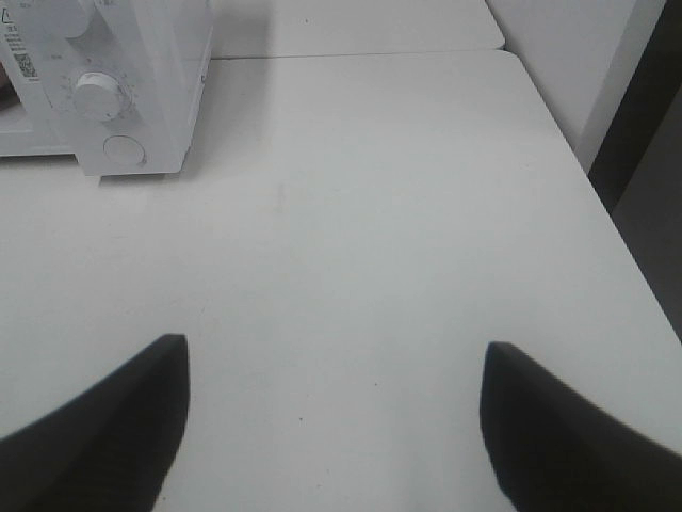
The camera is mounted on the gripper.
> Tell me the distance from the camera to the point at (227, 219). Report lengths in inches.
19.3 inches
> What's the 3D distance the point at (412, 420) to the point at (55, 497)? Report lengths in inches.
12.5 inches
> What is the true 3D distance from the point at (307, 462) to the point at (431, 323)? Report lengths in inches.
5.4 inches
